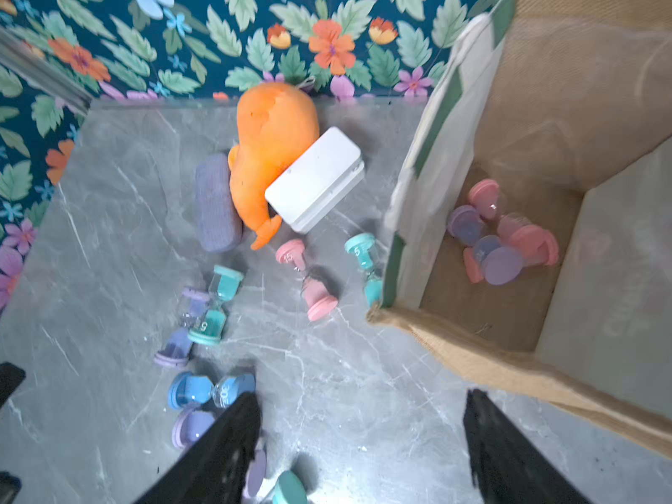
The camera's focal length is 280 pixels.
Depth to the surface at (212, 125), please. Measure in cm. 54.7
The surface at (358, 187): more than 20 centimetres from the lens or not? yes
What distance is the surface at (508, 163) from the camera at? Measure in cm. 36.4
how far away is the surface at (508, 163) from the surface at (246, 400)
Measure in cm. 40.6
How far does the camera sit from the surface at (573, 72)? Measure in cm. 22.0
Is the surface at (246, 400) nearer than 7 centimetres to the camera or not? no
